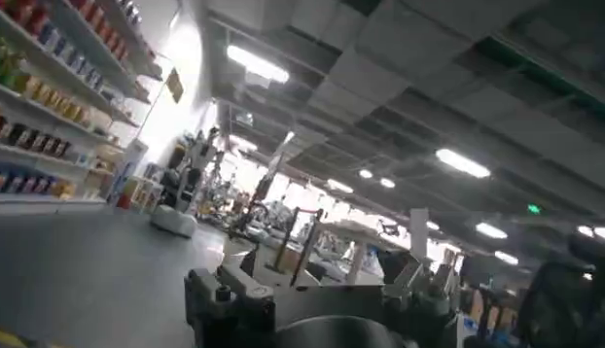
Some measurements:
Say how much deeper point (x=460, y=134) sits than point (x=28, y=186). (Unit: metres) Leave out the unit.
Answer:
2.65
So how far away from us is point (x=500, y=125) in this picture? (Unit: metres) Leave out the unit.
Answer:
4.76
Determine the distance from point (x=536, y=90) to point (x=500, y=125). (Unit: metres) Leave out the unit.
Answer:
0.86
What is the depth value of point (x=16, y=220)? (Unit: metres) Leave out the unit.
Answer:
2.39
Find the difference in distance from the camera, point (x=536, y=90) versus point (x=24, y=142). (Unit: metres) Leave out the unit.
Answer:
1.56
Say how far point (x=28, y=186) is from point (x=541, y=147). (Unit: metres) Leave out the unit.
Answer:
6.24
